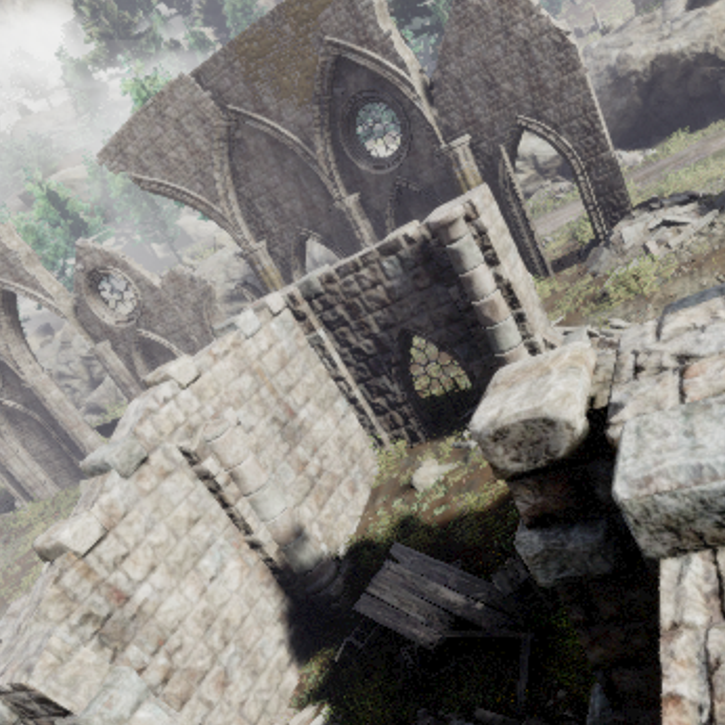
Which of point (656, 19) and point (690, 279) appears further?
point (656, 19)

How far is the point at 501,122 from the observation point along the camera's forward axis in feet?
62.6

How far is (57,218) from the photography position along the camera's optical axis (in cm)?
6597

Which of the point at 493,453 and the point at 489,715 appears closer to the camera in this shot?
the point at 493,453

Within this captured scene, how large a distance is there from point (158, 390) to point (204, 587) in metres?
3.51

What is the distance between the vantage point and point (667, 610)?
7.37ft

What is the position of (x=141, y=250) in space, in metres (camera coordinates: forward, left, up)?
(82.38, 24.13, 11.68)

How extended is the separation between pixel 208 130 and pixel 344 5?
5923 mm

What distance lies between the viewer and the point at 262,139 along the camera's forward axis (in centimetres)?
2261

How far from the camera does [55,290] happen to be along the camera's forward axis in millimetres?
27504

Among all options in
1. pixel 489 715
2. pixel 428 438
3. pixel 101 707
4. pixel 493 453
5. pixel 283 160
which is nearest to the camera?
pixel 493 453

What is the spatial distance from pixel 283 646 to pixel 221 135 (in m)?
16.3

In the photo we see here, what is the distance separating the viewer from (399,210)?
21788mm

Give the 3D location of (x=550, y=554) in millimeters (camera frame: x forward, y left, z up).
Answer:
(4117, -1222, -1250)

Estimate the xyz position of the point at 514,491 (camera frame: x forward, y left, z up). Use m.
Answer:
(4.07, -0.96, -0.82)

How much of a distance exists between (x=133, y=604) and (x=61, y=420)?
69.7 feet

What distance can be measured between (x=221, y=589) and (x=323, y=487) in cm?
381

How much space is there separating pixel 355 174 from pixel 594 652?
62.4ft

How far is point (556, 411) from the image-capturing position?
364cm

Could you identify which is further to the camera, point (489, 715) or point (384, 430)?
point (384, 430)

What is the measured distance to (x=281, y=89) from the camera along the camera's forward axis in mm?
21417

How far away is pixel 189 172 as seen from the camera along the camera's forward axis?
23.8 m

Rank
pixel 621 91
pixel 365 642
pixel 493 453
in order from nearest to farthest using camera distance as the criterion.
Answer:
1. pixel 493 453
2. pixel 365 642
3. pixel 621 91
